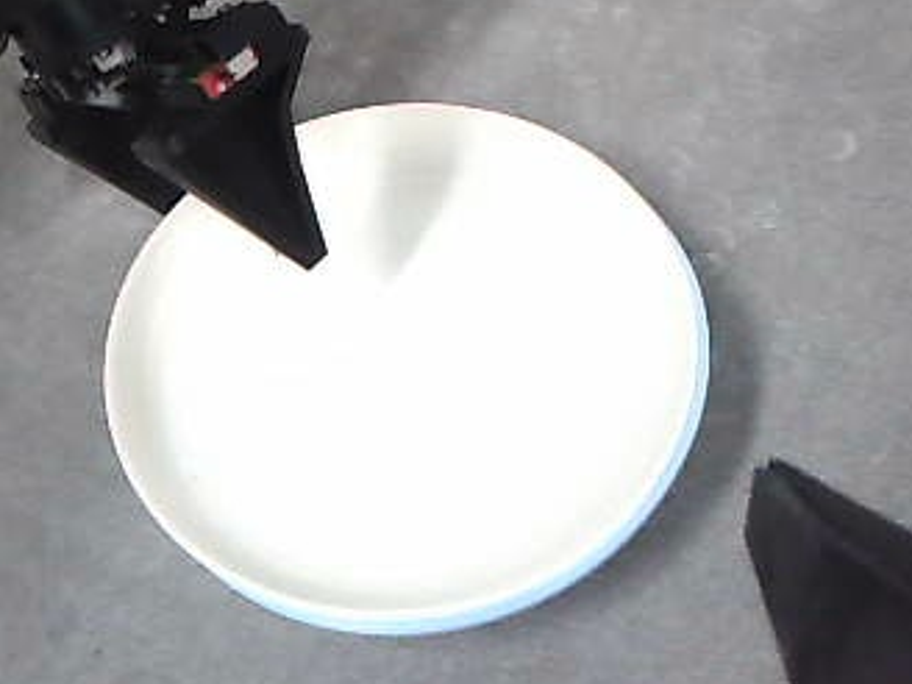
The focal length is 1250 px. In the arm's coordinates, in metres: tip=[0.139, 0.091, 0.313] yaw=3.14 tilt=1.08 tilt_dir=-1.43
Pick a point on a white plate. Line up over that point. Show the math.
White plate: at (432, 379)
Where the gripper would land: below the picture
Offset right in the picture ≈ -0.019 m
Offset up in the picture ≈ 0.183 m
Picture right, in the arm's axes = (cos(yaw), sin(yaw)) = (cos(3.14), sin(3.14)) = (-1.000, 0.002)
Picture up, in the arm's axes = (-sin(yaw), cos(yaw)) = (-0.002, -1.000)
Move = offset right × picture right + offset up × picture up = -0.019 × (-1.000, 0.002) + 0.183 × (-0.002, -1.000) = (0.019, -0.183) m
New position = tip + move = (0.139, 0.091) + (0.019, -0.183) = (0.158, -0.092) m
Distance to move = √(0.019² + (-0.183)²) = 0.184 m
Already lined up (within 0.02 m)? 0.184 ≥ 0.02, so no
